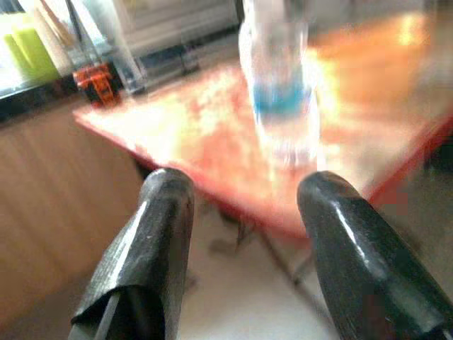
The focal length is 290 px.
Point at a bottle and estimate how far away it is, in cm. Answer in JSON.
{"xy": [272, 35], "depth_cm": 20.9}
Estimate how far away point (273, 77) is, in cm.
22.0
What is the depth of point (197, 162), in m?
0.308
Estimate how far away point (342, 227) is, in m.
0.071
